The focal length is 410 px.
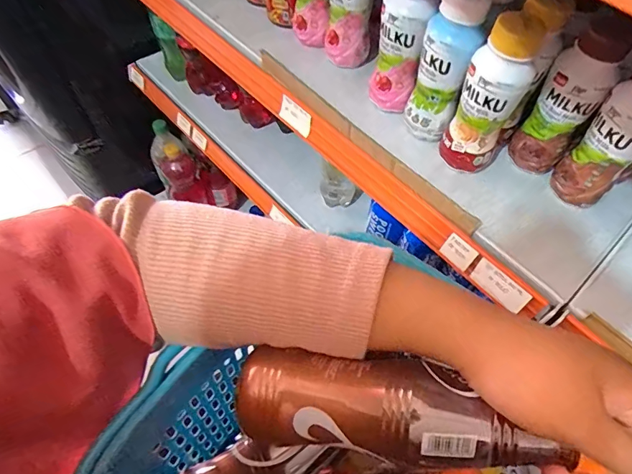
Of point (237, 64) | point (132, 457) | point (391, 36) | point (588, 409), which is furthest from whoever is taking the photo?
point (237, 64)

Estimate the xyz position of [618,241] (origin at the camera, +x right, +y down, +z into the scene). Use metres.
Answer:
(0.288, 0.004, 0.374)

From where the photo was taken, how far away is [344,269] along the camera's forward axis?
22.7 centimetres

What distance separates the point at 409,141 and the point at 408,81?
6.1 cm

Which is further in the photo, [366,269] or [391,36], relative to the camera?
[391,36]

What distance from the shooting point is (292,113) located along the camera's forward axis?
19.36 inches

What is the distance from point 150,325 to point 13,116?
1588 mm

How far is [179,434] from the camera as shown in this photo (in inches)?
12.20

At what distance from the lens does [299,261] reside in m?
0.233

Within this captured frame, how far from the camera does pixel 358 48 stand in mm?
485

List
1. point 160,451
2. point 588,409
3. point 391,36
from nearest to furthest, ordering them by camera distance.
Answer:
point 588,409, point 160,451, point 391,36

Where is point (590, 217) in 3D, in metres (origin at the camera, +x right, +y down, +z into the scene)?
(0.270, -0.019, 0.389)

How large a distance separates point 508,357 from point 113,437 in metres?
0.222

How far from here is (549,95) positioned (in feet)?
1.174

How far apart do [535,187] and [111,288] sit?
0.386 metres

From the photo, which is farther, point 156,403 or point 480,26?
point 480,26

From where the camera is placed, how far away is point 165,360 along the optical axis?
0.906 feet

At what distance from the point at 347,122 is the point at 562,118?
202 mm

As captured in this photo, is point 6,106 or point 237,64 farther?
point 6,106

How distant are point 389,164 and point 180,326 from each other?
25.6 centimetres

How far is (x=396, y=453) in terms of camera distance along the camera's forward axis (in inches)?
8.51

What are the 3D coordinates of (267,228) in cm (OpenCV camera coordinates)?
(-2.8, -0.5, 25.1)

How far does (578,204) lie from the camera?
0.392 metres
